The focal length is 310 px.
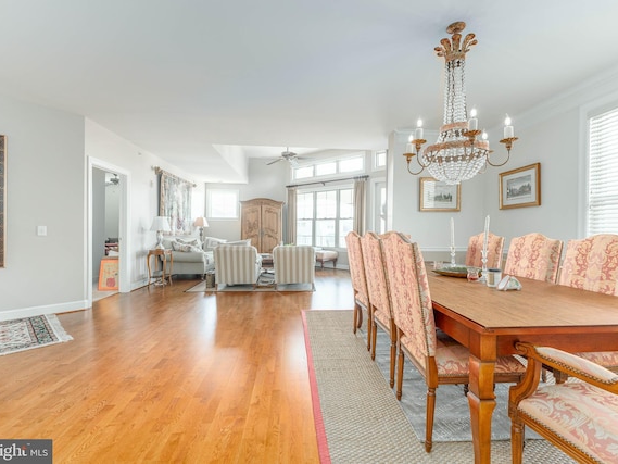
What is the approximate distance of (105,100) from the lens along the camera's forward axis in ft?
11.6

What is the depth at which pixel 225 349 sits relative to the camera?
276cm

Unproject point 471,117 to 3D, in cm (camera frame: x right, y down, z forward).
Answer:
(115, -80, 211)

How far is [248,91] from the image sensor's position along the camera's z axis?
3.22m

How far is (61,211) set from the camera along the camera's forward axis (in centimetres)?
398

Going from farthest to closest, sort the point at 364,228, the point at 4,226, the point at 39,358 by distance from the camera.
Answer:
the point at 364,228 → the point at 4,226 → the point at 39,358

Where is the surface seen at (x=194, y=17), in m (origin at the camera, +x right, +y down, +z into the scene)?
(-0.76, -1.43, 2.12)

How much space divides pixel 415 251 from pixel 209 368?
6.02 ft

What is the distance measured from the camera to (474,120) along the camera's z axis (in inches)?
82.2

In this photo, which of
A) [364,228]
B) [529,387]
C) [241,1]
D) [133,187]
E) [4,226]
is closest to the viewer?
[529,387]

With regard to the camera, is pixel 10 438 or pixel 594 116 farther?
pixel 594 116

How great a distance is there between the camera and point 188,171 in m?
7.57

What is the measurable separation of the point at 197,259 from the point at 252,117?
3.39 meters

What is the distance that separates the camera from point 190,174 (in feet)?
26.2

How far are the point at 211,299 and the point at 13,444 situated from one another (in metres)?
3.12

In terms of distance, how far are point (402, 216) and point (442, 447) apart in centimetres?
336

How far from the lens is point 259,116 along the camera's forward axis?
3.91 meters

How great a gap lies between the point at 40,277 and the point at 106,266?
156 cm

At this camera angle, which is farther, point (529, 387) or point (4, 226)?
point (4, 226)

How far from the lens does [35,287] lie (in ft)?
12.5

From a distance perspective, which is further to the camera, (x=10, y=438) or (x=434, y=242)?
(x=434, y=242)

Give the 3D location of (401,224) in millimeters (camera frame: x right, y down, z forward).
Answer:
(1374, -113, 4508)

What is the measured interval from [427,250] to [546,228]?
4.86ft
